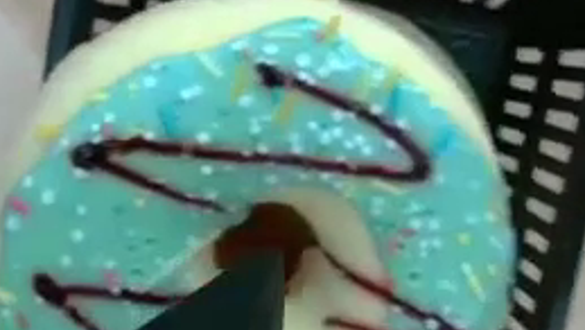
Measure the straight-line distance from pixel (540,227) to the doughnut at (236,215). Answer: 8.0 centimeters.
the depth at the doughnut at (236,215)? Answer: 10.8 centimeters.
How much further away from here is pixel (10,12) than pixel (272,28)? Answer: 9.8 centimeters.
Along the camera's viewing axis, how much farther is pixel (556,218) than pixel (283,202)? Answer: 4.1 centimeters.
